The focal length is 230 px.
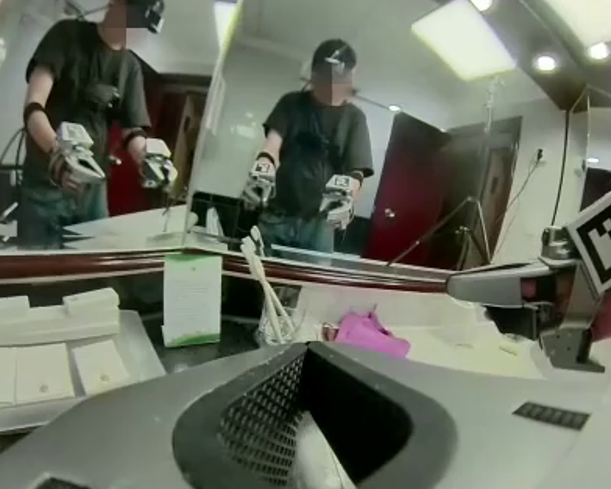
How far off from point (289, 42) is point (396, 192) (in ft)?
4.92

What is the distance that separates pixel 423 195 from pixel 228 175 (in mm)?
1666

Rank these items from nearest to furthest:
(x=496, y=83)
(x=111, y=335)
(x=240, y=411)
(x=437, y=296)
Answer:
(x=240, y=411), (x=111, y=335), (x=437, y=296), (x=496, y=83)

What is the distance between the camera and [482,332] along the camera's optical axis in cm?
59.2

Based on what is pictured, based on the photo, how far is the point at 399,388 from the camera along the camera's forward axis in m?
0.07

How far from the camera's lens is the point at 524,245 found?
1173 millimetres

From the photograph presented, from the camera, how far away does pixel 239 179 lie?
1716mm

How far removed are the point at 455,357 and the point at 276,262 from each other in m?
0.46

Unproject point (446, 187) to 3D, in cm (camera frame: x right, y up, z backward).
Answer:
(133.2, 51.9, -197.7)

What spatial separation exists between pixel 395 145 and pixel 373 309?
1.71 meters

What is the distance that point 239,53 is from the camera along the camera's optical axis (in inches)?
56.59

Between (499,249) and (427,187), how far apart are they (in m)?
0.84

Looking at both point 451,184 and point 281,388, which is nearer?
point 281,388

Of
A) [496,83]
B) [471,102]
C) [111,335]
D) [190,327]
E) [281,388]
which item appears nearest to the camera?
[281,388]

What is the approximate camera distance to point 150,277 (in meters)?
0.36

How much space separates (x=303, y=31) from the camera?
4.194 ft

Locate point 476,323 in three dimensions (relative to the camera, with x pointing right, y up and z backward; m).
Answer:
(0.429, -0.207, -0.511)

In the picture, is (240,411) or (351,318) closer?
(240,411)

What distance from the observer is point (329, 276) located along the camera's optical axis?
476 mm

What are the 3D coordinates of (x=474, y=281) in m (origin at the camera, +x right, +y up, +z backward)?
(0.166, -0.039, -0.203)

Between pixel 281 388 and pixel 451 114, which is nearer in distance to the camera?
pixel 281 388

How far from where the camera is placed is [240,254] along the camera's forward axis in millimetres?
430

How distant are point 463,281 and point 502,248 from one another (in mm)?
1620
